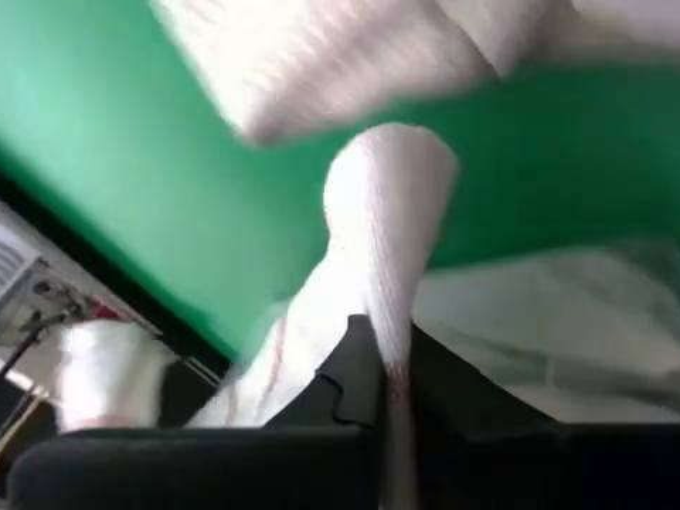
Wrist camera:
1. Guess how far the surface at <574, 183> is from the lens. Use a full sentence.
The estimated depth of the surface at <574, 183> from the camera is 16.2cm.
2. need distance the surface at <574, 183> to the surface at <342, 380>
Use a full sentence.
Measured in 3D, the distance from the surface at <574, 183> to the surface at <342, 380> is 13.0cm.
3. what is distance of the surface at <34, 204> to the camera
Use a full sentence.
The distance between the lens and the surface at <34, 204> is 26.9cm.
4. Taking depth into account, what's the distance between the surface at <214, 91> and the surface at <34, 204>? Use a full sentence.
The direct distance between the surface at <214, 91> and the surface at <34, 204> works out to 18.4cm.
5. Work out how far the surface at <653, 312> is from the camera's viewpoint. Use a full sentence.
The camera is separated from the surface at <653, 312> by 17.0cm.
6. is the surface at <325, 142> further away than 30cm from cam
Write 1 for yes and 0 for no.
0
